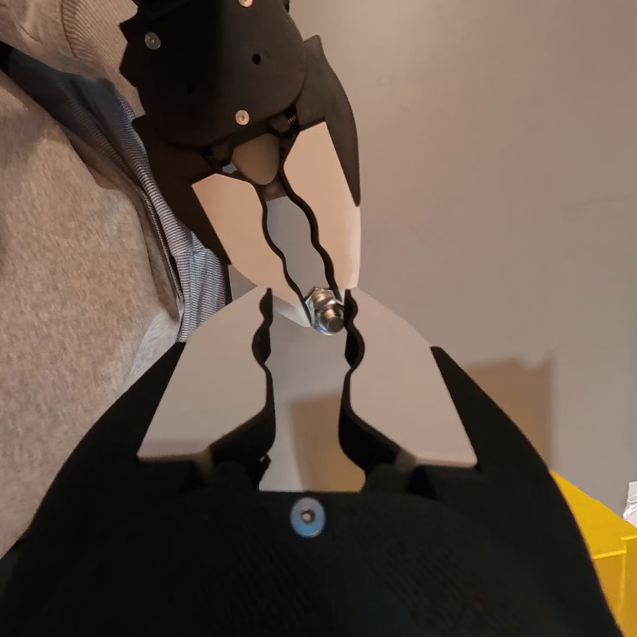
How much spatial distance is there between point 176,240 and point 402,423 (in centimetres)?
30.2

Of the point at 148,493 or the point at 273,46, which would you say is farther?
the point at 273,46

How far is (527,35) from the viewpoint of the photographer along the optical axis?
25.7 centimetres

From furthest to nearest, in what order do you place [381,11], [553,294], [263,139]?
[553,294], [381,11], [263,139]

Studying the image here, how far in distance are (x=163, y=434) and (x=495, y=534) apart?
67 millimetres

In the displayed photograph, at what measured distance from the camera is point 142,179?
0.293 meters

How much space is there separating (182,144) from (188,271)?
0.206m

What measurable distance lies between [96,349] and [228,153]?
180mm

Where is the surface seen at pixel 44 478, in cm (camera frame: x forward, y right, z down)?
(18.1, -16.5, 9.6)

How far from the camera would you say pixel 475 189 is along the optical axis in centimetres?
28.4

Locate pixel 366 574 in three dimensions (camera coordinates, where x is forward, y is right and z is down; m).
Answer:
(0.046, 0.007, 0.037)

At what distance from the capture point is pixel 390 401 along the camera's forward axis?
0.255ft

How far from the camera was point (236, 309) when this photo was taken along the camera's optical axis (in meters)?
0.109

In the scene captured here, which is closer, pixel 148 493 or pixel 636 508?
pixel 148 493

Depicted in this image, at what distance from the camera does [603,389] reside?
0.352 meters

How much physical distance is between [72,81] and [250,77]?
0.977 ft

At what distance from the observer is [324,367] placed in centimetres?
31.2

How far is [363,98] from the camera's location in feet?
0.840

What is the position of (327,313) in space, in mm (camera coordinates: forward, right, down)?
(147, 4, -3)

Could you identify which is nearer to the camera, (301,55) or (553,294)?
(301,55)

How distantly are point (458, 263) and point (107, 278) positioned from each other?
0.314 metres

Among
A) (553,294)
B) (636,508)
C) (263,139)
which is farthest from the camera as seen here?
(636,508)

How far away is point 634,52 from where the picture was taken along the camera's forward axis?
26.8 centimetres
